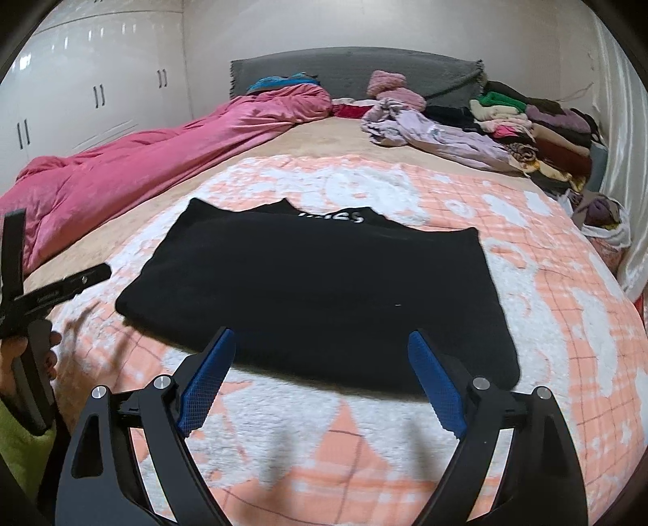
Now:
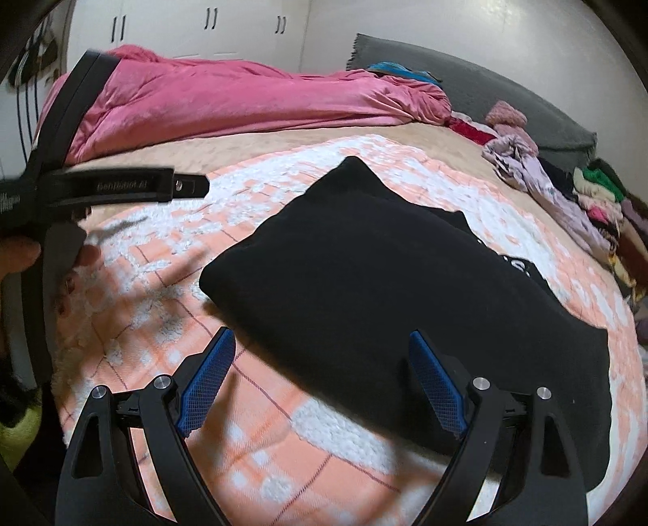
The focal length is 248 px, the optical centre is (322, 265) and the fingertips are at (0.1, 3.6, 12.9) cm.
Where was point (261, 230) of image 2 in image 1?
[142, 271]
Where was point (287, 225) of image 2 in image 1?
[157, 262]
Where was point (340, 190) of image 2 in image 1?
[188, 226]
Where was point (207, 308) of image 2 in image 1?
[125, 324]
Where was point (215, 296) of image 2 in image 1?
[127, 316]
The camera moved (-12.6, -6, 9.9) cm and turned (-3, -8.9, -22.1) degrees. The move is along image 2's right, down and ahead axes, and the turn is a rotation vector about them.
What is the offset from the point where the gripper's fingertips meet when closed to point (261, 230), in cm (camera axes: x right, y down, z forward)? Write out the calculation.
Match in image 1: (142, 271)
Lens distortion: too large to triangulate
Depth: about 19.1 cm
Right of the camera = (x - centre x) * depth / focal length = (261 - 322) * 19.1 / 248 = -4.7 cm
Down from the camera = (y - centre y) * depth / focal length = (230 - 265) * 19.1 / 248 = -2.7 cm
Offset = (right, down, depth) - fingertips = (-4.7, -2.7, 19.1) - (0.1, 3.6, 12.9) = (-4.8, -6.3, 6.2) cm
If I closed now, would that point be between the fingertips? no
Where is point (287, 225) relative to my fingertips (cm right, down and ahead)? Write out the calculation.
Match in image 1: (157, 262)
Lens distortion: too large to triangulate
Depth: about 19.1 cm
Right of the camera: about -2.8 cm
Down from the camera: about -3.2 cm
Offset = (right, down, depth) - fingertips = (-2.8, -3.2, 19.1) - (0.1, 3.6, 12.9) = (-2.9, -6.8, 6.2) cm
If I closed now, would that point be between the fingertips? no
